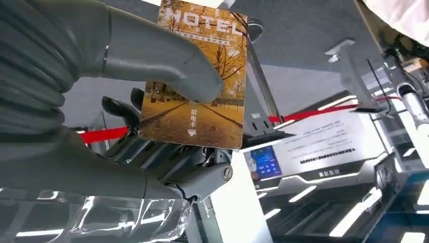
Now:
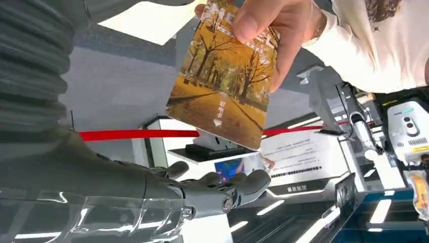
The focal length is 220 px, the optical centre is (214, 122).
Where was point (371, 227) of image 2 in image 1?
[419, 208]
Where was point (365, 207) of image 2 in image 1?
[409, 188]
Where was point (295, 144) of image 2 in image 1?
[324, 127]
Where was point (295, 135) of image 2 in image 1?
[324, 117]
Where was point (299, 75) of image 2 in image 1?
[327, 52]
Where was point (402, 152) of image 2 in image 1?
out of view
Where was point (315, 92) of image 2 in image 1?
[348, 69]
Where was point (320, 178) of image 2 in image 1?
[354, 161]
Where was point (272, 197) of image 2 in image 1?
[304, 183]
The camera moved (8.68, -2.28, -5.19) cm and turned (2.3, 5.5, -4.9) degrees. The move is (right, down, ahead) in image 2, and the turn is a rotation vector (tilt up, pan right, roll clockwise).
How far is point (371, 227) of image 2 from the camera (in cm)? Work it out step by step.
Same point in image 1: (419, 208)
Lens distortion: small
With the camera's turn undone = (419, 208) rotated by (-2.3, -5.5, 4.9) degrees = (378, 227)
Parallax in x = 378 - 371 = 7 px, too small to triangulate
Depth by eye ≈ 345.3 cm
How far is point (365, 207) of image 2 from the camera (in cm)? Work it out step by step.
Same point in image 1: (409, 188)
Lens distortion: small
With the camera's turn undone = (409, 188) rotated by (-2.3, -5.5, 4.9) degrees = (370, 207)
Parallax in x = 370 - 365 = 5 px, too small to triangulate
Depth by eye ≈ 460.4 cm
